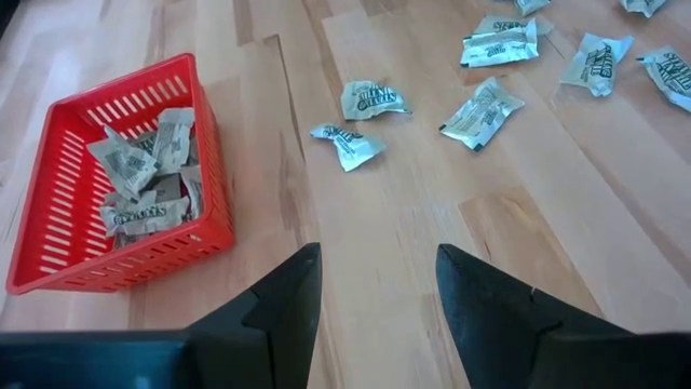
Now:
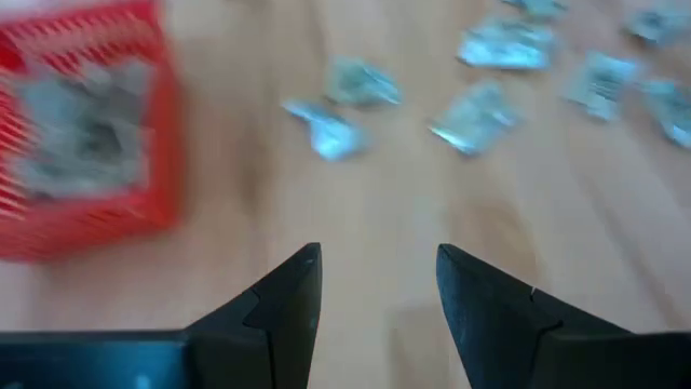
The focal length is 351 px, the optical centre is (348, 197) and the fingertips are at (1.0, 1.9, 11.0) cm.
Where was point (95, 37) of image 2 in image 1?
[150, 101]
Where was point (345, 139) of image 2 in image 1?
[365, 152]
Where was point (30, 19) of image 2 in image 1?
[99, 94]
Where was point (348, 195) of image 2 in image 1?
[373, 201]
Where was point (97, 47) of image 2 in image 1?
[152, 108]
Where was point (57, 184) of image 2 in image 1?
[132, 224]
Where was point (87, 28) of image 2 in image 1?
[144, 95]
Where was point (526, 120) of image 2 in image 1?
[528, 109]
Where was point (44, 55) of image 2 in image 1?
[111, 122]
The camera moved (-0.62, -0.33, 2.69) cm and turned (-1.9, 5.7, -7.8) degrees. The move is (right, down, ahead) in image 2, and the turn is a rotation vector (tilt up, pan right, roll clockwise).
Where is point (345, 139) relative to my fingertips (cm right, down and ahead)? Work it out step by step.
In image 1: (365, 152)
Lens distortion: small
With the camera's turn undone = (365, 152) rotated by (1.9, -5.7, 7.8) degrees = (337, 141)
Parallax in x = 337 - 345 = -8 px, too small to triangulate
Estimated depth: about 20.8 cm
Right of the camera = (x - centre x) * depth / focal length = (345 - 348) * 20.8 / 351 = -0.2 cm
Down from the camera = (y - centre y) * depth / focal length = (139 - 197) * 20.8 / 351 = -3.4 cm
From the fingertips = (right, down, depth) - fingertips = (-0.2, -3.4, 20.8) - (1.0, 1.9, 11.0) = (-1.2, -5.3, 9.8) cm
Would closing now pinch that exact spot? no
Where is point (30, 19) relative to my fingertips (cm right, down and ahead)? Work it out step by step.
In image 1: (99, 94)
Lens distortion: small
With the camera's turn undone = (99, 94) rotated by (1.9, -5.7, 7.8) degrees = (58, 34)
Parallax in x = 58 - 30 = 28 px
Pixels from centre = 58 - 348 = -290 px
Depth = (focal length * move right - pixels from centre * move ahead) / parallax = (351 * (-0.62) - (-290) * 2.69) / 28 = (-217.62 - (-780.1)) / 28 = 562.48 / 28 = 20.1 cm
Right of the camera: about -18.4 cm
Down from the camera: about -10.3 cm
From the fingertips = (right, down, depth) - fingertips = (-18.4, -10.3, 20.1) - (1.0, 1.9, 11.0) = (-19.4, -12.2, 9.1) cm
Would closing now pinch that exact spot? no
